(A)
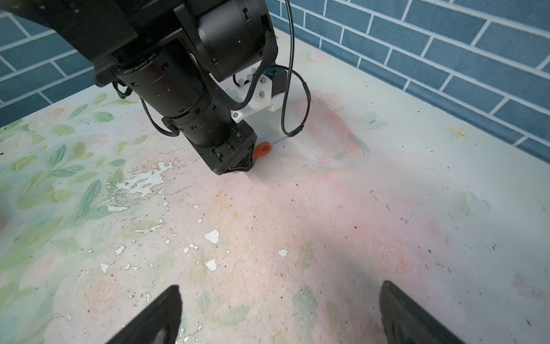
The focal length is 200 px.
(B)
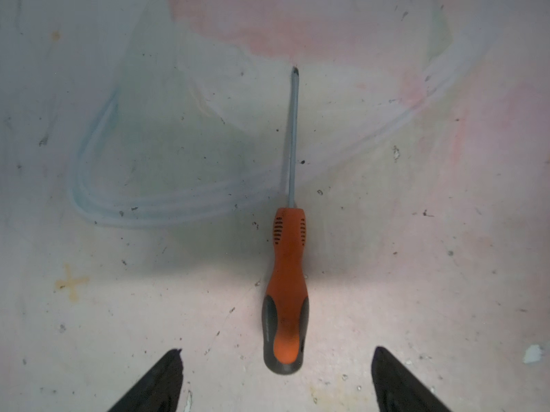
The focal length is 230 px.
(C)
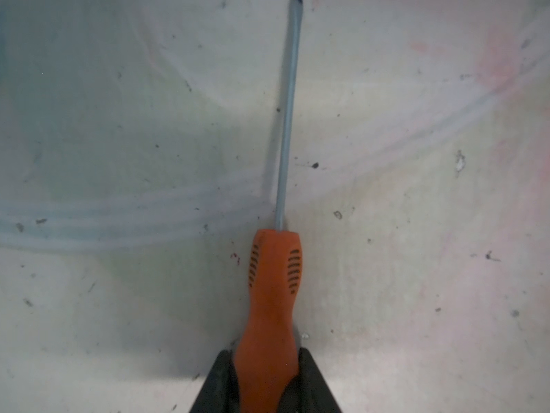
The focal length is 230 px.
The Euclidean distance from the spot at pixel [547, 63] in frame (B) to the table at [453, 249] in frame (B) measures 10.7 cm.
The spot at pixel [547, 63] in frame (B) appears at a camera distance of 13.1 cm.
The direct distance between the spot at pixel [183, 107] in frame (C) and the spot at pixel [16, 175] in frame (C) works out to 6.8 cm.
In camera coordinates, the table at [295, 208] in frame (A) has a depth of 29.7 cm.
